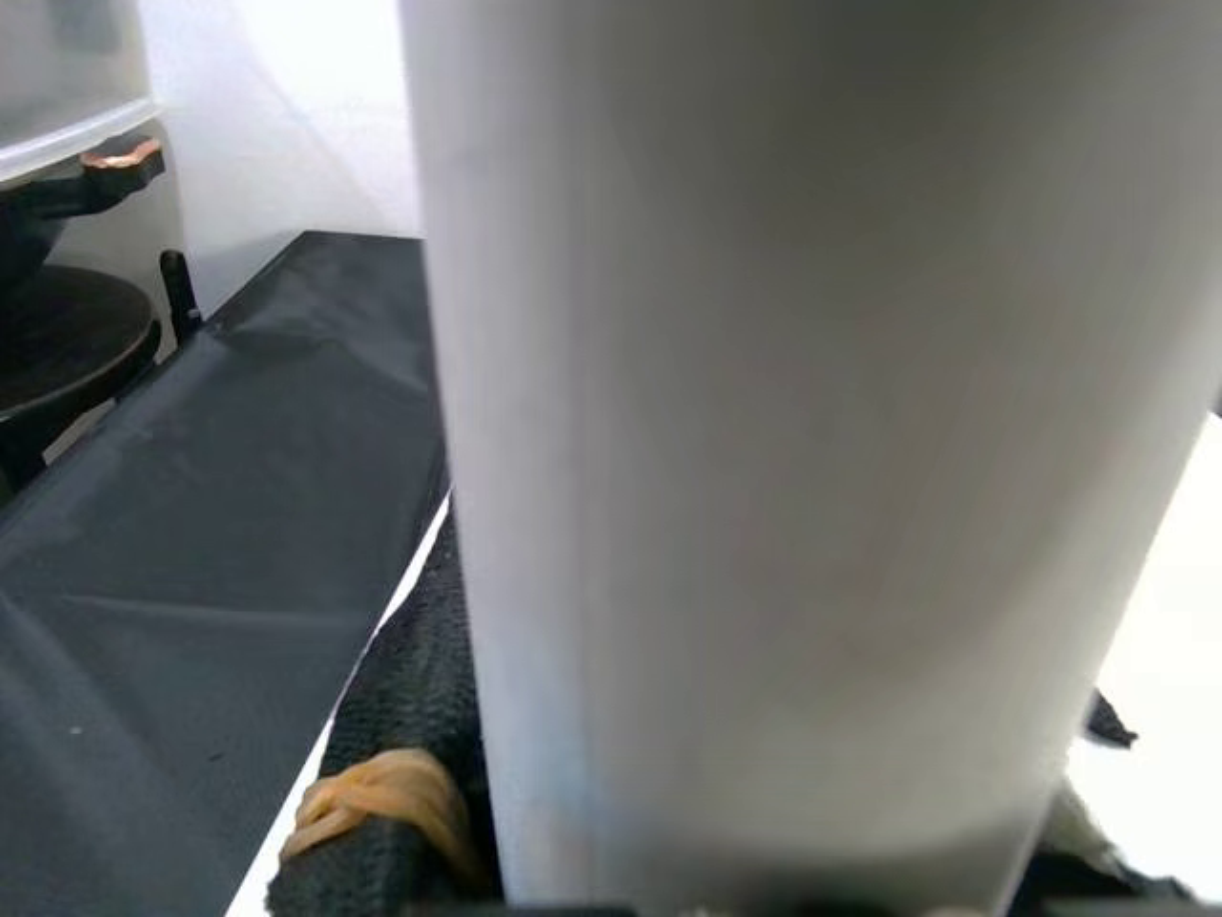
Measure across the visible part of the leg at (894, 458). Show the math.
Actual size: about 5.3 cm
Opposite edges: (449, 458), (1188, 458)
Size in the image = 1188 - 449 = 739 px
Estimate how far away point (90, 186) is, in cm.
53.9
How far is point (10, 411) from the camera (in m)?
0.49
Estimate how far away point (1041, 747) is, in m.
0.06
